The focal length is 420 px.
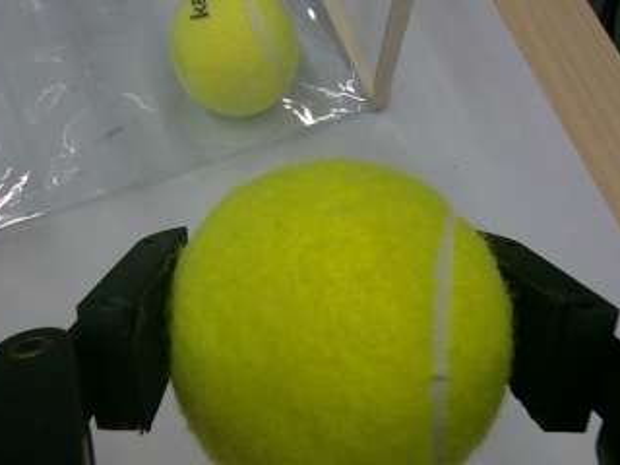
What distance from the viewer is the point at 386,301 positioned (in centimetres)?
6.2

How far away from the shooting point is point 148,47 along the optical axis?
0.830 feet

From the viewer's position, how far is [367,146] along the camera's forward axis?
25.9 cm

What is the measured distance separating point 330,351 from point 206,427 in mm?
25

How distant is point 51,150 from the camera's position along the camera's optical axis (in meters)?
0.229

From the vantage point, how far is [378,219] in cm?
6.9

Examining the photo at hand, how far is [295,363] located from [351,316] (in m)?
0.010

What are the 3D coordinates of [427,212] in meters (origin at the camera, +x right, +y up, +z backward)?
(0.020, 0.003, -0.073)

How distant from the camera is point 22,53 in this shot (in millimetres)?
241

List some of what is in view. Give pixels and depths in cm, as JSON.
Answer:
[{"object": "yellow tennis ball", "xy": [235, 53], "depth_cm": 19.4}]

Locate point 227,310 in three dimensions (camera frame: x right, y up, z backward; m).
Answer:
(-0.013, -0.012, -0.065)

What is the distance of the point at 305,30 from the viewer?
272mm

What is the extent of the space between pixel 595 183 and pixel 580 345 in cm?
28.0

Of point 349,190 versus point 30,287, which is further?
point 30,287

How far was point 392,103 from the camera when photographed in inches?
10.58

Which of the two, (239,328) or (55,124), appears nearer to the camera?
(239,328)

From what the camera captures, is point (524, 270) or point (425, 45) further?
point (425, 45)

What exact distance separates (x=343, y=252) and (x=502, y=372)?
33 millimetres
